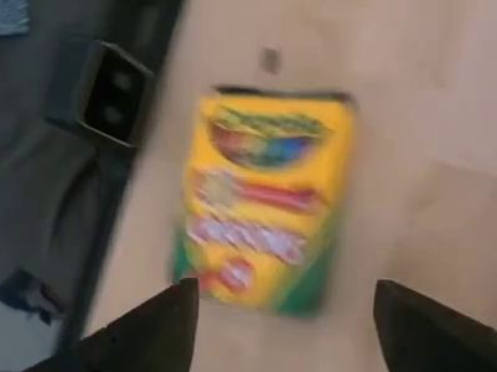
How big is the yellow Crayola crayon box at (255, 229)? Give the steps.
Real size ~ 9.7 cm
Opposite edges: (242, 305), (279, 95)
Apparent size = sqrt((279 - 242)**2 + (305 - 95)**2) = 213 px
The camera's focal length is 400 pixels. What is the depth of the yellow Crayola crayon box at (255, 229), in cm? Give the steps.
Distance = focal length * real size / apparent size = 400 * 9.7 / 213 = 18.2 cm
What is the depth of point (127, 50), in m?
0.217
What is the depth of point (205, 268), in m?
0.188
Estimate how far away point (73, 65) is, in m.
0.191
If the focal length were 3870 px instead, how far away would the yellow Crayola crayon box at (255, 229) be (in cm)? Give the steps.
Distance = focal length * real size / apparent size = 3870 * 9.7 / 213 = 176.2 cm
